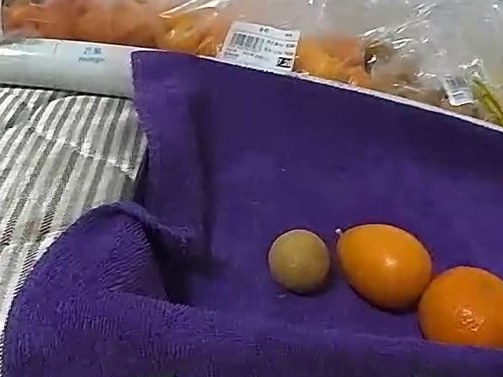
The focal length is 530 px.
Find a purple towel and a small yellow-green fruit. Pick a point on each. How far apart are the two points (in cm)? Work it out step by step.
Purple towel: at (163, 281), depth ≈ 17.4 cm
Small yellow-green fruit: at (300, 258), depth ≈ 20.0 cm
Difference in the image plane ≈ 4.7 cm
Depth difference = 20.0 - 17.4 = 2.6 cm
Straight-line distance = sqrt(difference in the image plane^2 + depth difference^2) = sqrt(4.7^2 + 2.6^2) = 5.4 cm
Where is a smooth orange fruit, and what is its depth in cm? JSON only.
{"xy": [465, 305], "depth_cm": 18.7}
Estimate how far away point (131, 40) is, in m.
0.364
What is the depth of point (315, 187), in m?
0.276
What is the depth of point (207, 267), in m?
0.207
